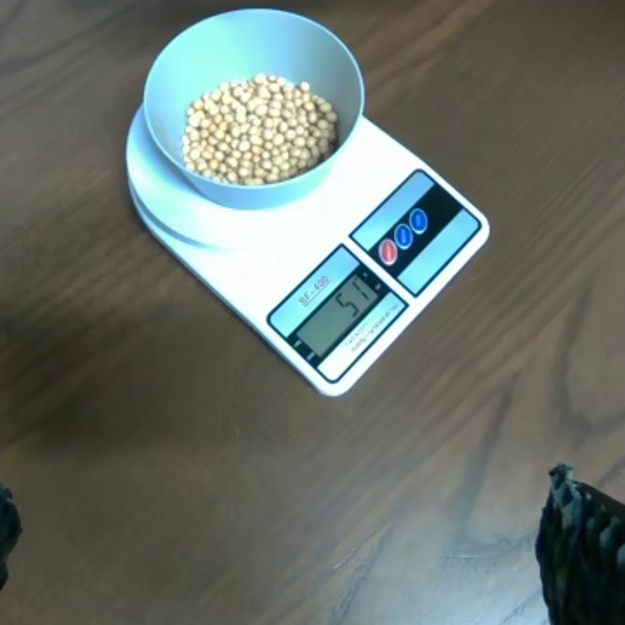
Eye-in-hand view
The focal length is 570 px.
Operator: What two moves in the plane at right angles to the fingers would put the TCP in line with the small round pale blue bowl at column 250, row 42? Roughly is fine.
Robot: 2 centimeters left; 7 centimeters up.
Operator: How far forward must the end effector still travel before its fingertips draw even with the small round pale blue bowl? Roughly is fine.
Robot: ~30 centimeters.
